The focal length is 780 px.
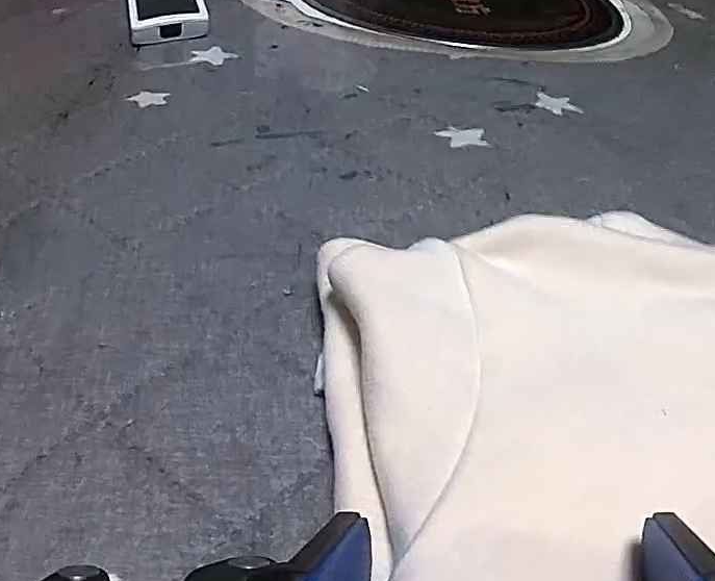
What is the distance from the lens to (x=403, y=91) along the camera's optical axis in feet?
1.230

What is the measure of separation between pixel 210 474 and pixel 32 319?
0.089m

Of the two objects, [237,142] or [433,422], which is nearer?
[433,422]

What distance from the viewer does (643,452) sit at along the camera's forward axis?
177 millimetres

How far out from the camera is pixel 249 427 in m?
0.207

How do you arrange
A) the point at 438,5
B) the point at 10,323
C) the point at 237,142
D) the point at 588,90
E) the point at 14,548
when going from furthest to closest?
the point at 438,5 → the point at 588,90 → the point at 237,142 → the point at 10,323 → the point at 14,548

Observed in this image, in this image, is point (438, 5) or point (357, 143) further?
point (438, 5)

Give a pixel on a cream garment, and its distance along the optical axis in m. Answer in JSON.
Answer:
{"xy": [660, 382], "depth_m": 0.197}

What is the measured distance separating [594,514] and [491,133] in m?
0.222

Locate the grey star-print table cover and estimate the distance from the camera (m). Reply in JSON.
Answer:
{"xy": [87, 257], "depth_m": 0.262}

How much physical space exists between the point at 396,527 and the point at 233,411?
68mm

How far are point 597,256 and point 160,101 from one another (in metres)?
0.227

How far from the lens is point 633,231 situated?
0.268 metres

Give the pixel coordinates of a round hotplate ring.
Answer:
(452, 2)

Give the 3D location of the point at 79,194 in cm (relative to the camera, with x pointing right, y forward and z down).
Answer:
(-11.2, 29.4, -3.9)

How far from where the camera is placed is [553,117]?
36.7 cm

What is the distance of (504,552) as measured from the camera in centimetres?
15.1

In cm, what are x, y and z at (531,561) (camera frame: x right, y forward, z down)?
(3.5, 15.0, 5.6)

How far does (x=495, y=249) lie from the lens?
230 millimetres

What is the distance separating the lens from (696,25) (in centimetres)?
52.5
